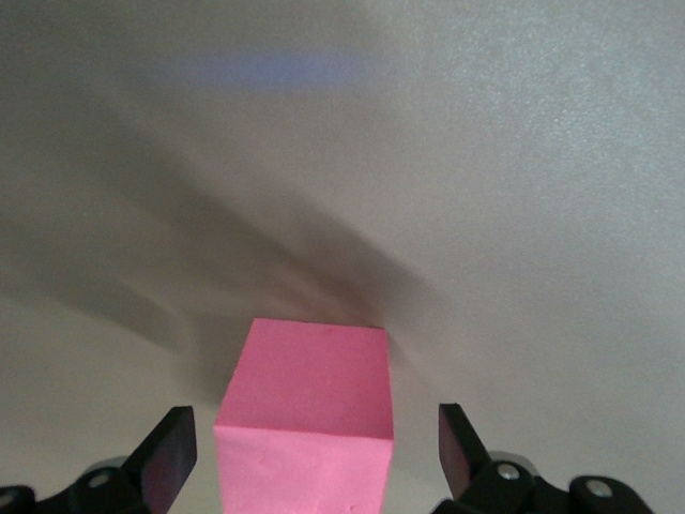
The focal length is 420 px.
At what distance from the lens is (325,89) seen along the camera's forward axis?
138 mm

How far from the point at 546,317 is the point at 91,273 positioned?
0.637 ft

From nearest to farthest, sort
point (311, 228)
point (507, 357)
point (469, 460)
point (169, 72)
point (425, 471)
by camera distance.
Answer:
1. point (469, 460)
2. point (169, 72)
3. point (311, 228)
4. point (507, 357)
5. point (425, 471)

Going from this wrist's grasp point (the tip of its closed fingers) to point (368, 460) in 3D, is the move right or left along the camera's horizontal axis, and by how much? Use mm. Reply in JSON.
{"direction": "right", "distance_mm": 18}

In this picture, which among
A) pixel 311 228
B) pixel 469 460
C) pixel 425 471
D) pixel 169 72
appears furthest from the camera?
pixel 425 471

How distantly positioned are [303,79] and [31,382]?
19.7cm

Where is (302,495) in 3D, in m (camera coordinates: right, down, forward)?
(-0.015, 0.081, 0.141)

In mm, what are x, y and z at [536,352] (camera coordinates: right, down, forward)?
(87, 42, 186)

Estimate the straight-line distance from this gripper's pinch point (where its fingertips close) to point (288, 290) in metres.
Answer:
0.05

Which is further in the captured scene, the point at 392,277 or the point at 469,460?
the point at 392,277

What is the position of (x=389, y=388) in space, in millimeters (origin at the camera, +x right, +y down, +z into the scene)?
(16, 47, 151)

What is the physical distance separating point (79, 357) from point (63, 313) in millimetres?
25

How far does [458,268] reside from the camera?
0.17m

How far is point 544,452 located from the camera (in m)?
0.22

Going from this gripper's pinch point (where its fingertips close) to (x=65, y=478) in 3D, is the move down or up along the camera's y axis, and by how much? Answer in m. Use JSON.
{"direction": "down", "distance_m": 0.067}

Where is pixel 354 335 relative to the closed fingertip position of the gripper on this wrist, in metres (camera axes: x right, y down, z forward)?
(0.015, -0.027, 0.013)

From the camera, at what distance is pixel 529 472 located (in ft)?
0.34

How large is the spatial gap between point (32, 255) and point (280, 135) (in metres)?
0.12

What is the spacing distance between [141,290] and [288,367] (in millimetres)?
74

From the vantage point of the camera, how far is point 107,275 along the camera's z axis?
0.17 metres

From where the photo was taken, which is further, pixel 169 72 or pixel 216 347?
pixel 216 347

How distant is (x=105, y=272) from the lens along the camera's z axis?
173mm

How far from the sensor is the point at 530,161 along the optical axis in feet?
0.48

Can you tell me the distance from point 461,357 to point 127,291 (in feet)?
0.49

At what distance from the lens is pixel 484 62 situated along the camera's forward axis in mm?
133

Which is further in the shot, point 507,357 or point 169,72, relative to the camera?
point 507,357

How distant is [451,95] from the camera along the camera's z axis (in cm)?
13.8
